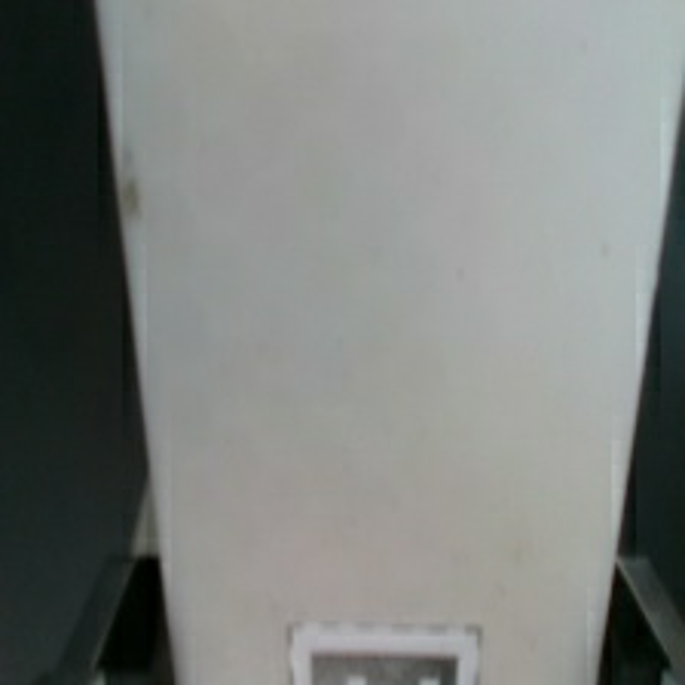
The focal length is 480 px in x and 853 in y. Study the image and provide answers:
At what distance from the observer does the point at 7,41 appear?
0.196 meters

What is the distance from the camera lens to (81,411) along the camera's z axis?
0.227m

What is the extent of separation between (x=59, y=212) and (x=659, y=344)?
1.034ft

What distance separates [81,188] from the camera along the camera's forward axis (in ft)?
0.692

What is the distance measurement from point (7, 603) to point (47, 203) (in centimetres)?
11.5

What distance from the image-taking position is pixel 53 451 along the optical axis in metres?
0.227

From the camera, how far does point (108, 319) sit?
0.222 metres

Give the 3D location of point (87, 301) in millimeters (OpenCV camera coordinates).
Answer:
(-118, -9, 219)

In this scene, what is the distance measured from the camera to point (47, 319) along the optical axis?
21.7 centimetres

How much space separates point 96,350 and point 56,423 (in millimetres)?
28

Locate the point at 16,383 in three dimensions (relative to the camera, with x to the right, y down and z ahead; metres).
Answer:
(-0.150, 0.012, 0.219)

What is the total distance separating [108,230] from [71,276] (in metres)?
0.020

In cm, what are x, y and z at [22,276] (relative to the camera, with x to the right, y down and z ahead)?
(-14.2, -1.5, 21.2)

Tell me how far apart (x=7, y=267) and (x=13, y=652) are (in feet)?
0.364

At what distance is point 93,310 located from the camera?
0.220 metres

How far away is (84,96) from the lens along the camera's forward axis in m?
0.205

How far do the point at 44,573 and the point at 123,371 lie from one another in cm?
7.1

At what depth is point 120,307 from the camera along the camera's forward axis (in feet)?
0.730
